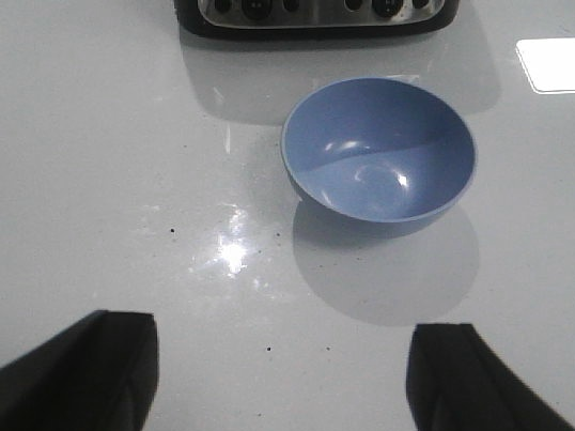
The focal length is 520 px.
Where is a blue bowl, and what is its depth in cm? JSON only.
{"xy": [374, 149], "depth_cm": 42.6}
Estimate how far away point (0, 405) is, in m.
0.074
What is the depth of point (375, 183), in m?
0.414
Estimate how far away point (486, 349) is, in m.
0.099
